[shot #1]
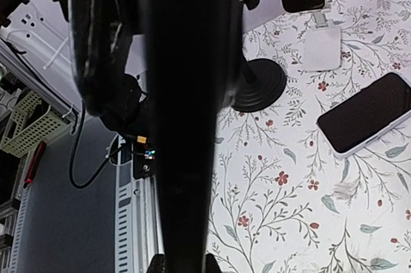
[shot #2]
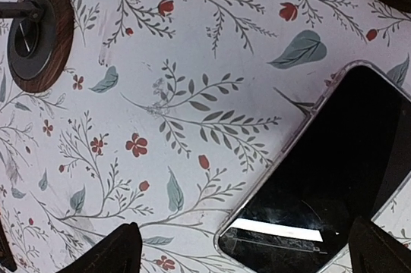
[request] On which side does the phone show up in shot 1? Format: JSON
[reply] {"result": "right"}
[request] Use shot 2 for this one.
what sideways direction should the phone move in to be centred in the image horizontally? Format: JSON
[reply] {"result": "left"}
